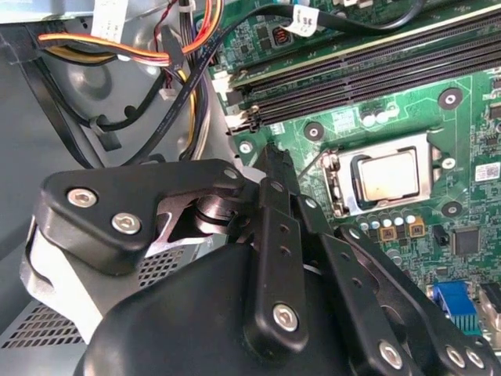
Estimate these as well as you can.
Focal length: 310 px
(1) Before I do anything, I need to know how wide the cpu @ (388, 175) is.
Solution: 33 millimetres
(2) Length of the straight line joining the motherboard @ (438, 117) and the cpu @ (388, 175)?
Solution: 43 millimetres
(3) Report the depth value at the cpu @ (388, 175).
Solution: 191 millimetres
